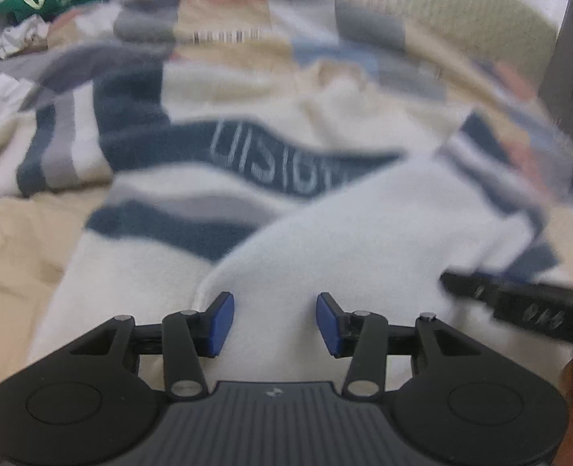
A string stretched from the point at (198, 402) to the point at (357, 161) would measure 28.6 centimetres.
In the depth comparison of the point at (447, 457) and the point at (44, 254), the closer one is the point at (447, 457).
The scene depth at the point at (191, 55) is 45.6 centimetres.
The point at (198, 402) is at a depth of 5.6 centimetres.
The estimated depth of the point at (288, 342) from the camera is 14.3 centimetres.
Given the point at (388, 259) and the point at (357, 161), the farther one from the lens is the point at (357, 161).
